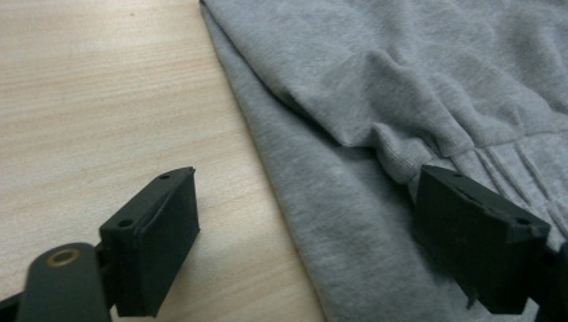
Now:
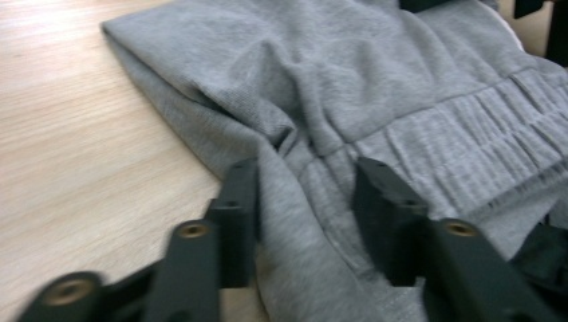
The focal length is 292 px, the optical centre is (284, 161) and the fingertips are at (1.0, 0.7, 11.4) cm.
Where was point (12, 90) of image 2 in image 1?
[127, 46]
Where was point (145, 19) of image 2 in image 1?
[243, 1]
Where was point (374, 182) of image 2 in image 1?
[462, 195]
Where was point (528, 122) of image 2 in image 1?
out of view
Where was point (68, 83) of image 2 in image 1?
[173, 47]
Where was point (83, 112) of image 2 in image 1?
[185, 75]
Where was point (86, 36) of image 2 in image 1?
[186, 4]
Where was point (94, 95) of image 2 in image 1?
[194, 62]
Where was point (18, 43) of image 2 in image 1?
[131, 2]
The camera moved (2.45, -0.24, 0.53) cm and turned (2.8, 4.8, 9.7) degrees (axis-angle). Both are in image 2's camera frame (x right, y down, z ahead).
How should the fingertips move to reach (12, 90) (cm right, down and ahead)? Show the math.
Match in image 1: (127, 46)
Lens distortion: small
With the camera's turn undone = (127, 46) rotated by (-2.8, -4.8, -9.7) degrees = (80, 88)
Shift in x = 80 - 12 = 68 px
Pixels from centre = 80 - 284 = -204 px
Depth = (focal length * move right - pixels from centre * move ahead) / shift = (292 * 2.45 - (-204) * 0.53) / 68 = (715.4 - (-108.12)) / 68 = 823.52 / 68 = 12.1 cm
Right of the camera = (x - centre x) * depth / focal length = (12 - 284) * 12.1 / 292 = -11.3 cm
Down from the camera = (y - centre y) * depth / focal length = (90 - 161) * 12.1 / 292 = -2.9 cm
Offset = (right, down, depth) - fingertips = (-11.3, -2.9, 12.1) - (1.0, 0.7, 11.4) = (-12.3, -3.6, 0.7) cm
Between the fingers? no
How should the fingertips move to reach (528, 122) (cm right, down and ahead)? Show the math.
Match in image 1: out of view, so can't triangulate
Depth ~ 15.0 cm
Right of the camera ~ 12.7 cm
Down from the camera ~ -2.0 cm
Offset = (right, down, depth) - fingertips = (12.7, -2.0, 15.0) - (1.0, 0.7, 11.4) = (11.7, -2.7, 3.6) cm
Between the fingers? no
